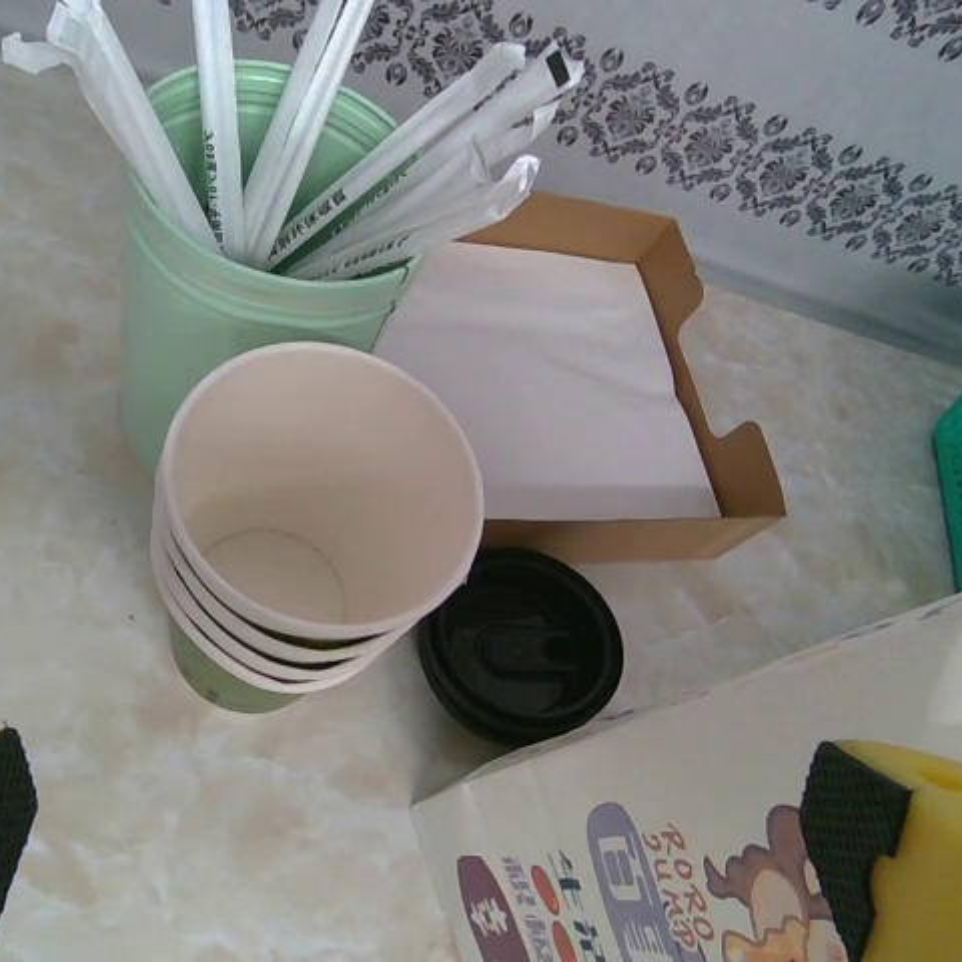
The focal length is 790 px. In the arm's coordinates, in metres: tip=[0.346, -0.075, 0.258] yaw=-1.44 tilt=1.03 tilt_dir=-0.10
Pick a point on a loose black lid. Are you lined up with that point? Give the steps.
Loose black lid: pixel (522, 646)
Spot straight below the gripper: (187, 892)
Offset right in the image ≈ 0.132 m
Offset up in the image ≈ 0.103 m
Image right, in the arm's axes = (cos(yaw), sin(yaw)) = (cos(-1.44), sin(-1.44)) = (0.130, -0.991)
Image up, in the arm's axes = (-sin(yaw), cos(yaw)) = (0.991, 0.130)
Move = offset right × image right + offset up × image up = 0.132 × (0.130, -0.991) + 0.103 × (0.991, 0.130) = (0.119, -0.117) m
Target = tip + move = (0.346, -0.075) + (0.119, -0.117) = (0.465, -0.192) m
Distance to move = √(0.119² + (-0.117)²) = 0.167 m
Lined up (within 0.02 m)? 0.167 ≥ 0.02, so no
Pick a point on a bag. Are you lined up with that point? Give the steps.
Bag: pixel (726, 842)
Spot straight below the gripper: (187, 892)
Offset right in the image ≈ 0.093 m
Offset up in the image ≈ 0.002 m
Image right, in the arm's axes = (cos(yaw), sin(yaw)) = (cos(-1.44), sin(-1.44)) = (0.130, -0.991)
Image up, in the arm's axes = (-sin(yaw), cos(yaw)) = (0.991, 0.130)
Move = offset right × image right + offset up × image up = 0.093 × (0.130, -0.991) + 0.002 × (0.991, 0.130) = (0.014, -0.092) m
Target = tip + move = (0.346, -0.075) + (0.014, -0.092) = (0.360, -0.167) m
Distance to move = √(0.014² + (-0.092)²) = 0.093 m
Lined up (within 0.02 m)? 0.093 ≥ 0.02, so no
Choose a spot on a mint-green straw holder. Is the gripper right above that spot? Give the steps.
Mint-green straw holder: pixel (215, 303)
Spot straight below the gripper: (187, 892)
Offset right in the image ≈ -0.030 m (as if seen from straight overhead; perspective puts the point's pixel right of the landing spot)
Offset up in the image ≈ 0.158 m
Image right, in the arm's axes = (cos(yaw), sin(yaw)) = (cos(-1.44), sin(-1.44)) = (0.130, -0.991)
Image up, in the arm's axes = (-sin(yaw), cos(yaw)) = (0.991, 0.130)
Move = offset right × image right + offset up × image up = -0.030 × (0.130, -0.991) + 0.158 × (0.991, 0.130) = (0.153, 0.050) m
Target = tip + move = (0.346, -0.075) + (0.153, 0.050) = (0.499, -0.025) m
Distance to move = √(0.153² + 0.050²) = 0.161 m
Lined up (within 0.02 m)? 0.161 ≥ 0.02, so no
